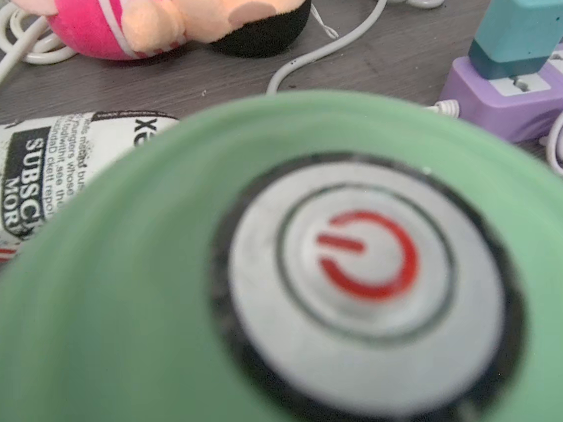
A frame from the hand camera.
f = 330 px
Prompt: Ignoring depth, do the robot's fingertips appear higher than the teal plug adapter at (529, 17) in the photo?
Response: no

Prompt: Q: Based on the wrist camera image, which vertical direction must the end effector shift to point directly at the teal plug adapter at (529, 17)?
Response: up

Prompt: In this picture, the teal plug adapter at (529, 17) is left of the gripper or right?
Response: right

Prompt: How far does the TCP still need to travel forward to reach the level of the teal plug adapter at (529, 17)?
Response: 126 mm

